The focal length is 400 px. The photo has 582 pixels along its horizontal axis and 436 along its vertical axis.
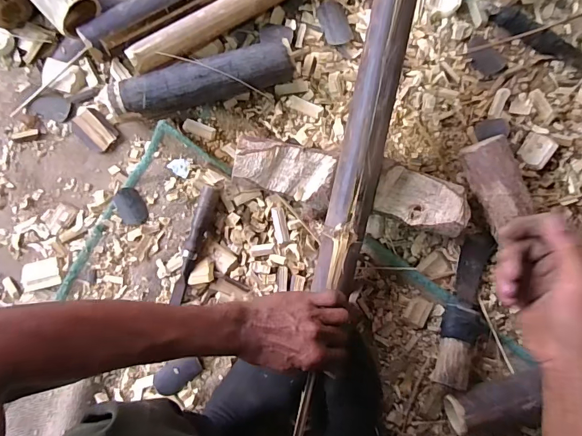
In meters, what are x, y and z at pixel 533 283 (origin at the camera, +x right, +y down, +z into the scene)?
(0.230, 0.063, 0.382)

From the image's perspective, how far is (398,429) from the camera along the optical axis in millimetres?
577

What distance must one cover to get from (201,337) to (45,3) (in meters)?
0.49

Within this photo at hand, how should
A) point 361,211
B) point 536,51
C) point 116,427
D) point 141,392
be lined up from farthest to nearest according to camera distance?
1. point 536,51
2. point 141,392
3. point 361,211
4. point 116,427

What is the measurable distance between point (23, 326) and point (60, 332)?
26 millimetres

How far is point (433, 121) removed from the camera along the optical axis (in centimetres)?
61.8

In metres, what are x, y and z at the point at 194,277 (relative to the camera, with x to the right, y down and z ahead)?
(-0.140, 0.086, 0.583)

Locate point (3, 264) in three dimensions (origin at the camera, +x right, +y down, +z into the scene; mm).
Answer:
(-421, 69, 588)

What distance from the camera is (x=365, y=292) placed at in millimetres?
598

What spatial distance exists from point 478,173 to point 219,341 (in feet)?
1.34

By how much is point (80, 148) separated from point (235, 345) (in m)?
0.39

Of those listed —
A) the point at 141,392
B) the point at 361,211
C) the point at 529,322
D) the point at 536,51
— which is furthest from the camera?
the point at 536,51

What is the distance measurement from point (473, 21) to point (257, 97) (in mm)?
350

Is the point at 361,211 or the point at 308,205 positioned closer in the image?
the point at 361,211

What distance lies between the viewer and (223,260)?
591 millimetres

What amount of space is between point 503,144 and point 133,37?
52.9 cm

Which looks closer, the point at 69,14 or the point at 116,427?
the point at 116,427

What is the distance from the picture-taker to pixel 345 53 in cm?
62.2

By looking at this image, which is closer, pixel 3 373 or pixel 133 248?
pixel 3 373

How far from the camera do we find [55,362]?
0.31m

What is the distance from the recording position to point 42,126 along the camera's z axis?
0.60 m

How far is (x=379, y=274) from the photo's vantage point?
600mm

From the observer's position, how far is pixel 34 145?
601 mm
